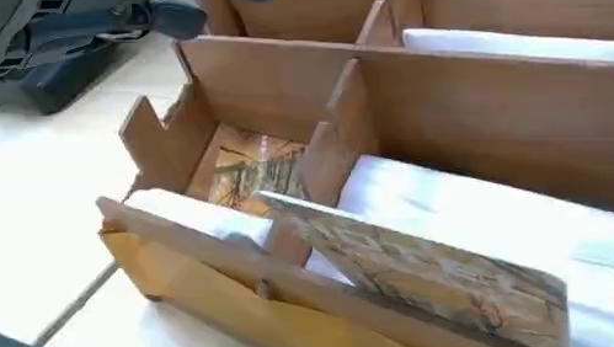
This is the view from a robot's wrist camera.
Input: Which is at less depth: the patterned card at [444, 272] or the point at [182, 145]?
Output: It looks like the patterned card at [444, 272] is nearer.
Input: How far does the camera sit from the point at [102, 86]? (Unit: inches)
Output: Its depth is about 21.0in.
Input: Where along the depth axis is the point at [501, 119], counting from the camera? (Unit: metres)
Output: Estimated at 0.176m.
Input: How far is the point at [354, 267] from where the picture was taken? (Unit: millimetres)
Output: That's 127mm.
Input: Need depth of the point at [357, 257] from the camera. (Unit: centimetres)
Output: Roughly 11.6cm.
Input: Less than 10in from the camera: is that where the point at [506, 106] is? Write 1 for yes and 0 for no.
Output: 1
